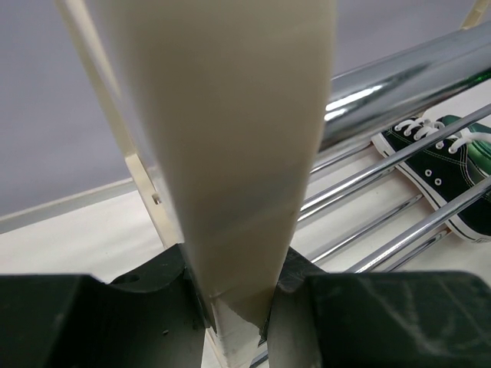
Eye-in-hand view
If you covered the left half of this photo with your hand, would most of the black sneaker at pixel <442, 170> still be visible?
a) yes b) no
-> a
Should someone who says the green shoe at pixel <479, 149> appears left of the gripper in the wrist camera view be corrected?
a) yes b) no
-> a
